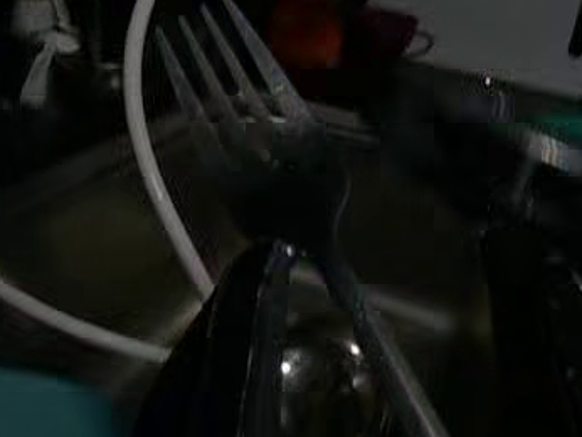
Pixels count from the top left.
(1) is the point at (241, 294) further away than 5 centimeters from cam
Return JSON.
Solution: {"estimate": true}
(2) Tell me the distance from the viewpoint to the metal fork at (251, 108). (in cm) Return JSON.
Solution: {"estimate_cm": 14.3}
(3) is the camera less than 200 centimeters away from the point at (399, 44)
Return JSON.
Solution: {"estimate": true}
